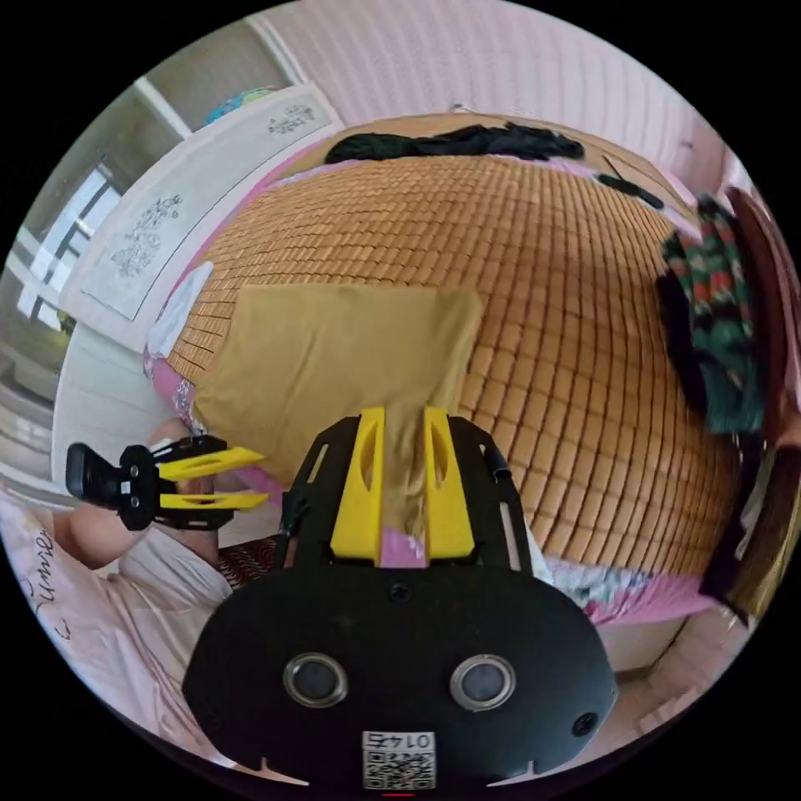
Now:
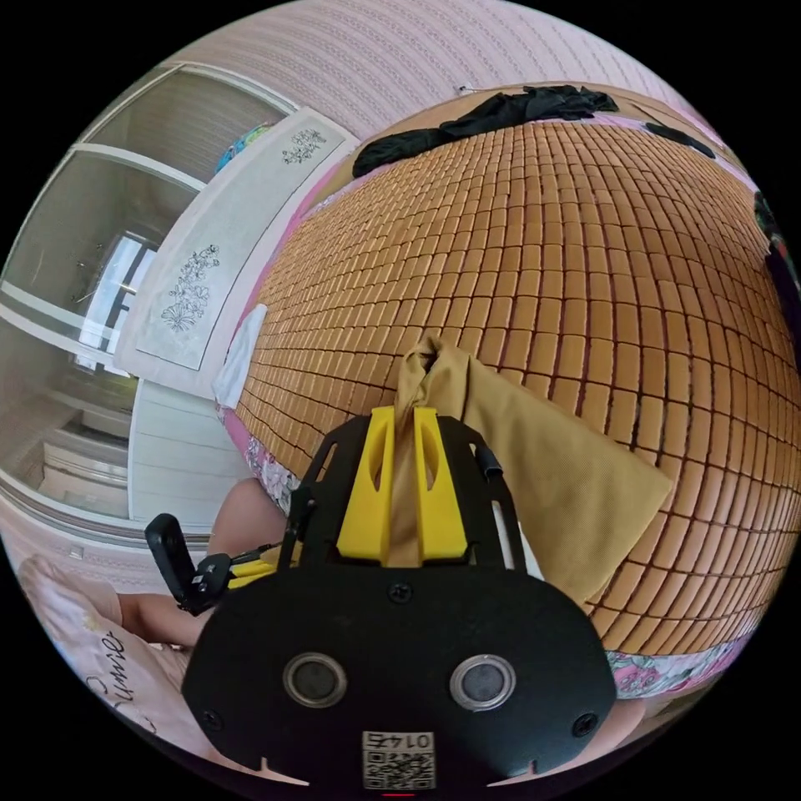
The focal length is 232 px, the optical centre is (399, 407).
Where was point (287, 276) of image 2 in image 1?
[239, 240]
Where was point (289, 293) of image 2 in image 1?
[238, 255]
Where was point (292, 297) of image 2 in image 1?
[240, 259]
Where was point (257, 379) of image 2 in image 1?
[194, 328]
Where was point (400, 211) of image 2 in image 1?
[351, 206]
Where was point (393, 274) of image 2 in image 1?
[330, 255]
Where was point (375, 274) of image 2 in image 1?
[317, 252]
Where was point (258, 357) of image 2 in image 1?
[198, 309]
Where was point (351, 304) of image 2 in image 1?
[292, 272]
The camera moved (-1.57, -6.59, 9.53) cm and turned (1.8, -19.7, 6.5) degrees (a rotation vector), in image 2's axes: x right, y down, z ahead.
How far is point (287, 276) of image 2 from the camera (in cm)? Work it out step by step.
Match in image 1: (239, 240)
Lens distortion: too large to triangulate
Depth by eye ≈ 61.8 cm
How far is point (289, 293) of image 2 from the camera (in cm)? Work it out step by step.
Match in image 1: (238, 255)
Lens distortion: too large to triangulate
Depth by eye ≈ 55.0 cm
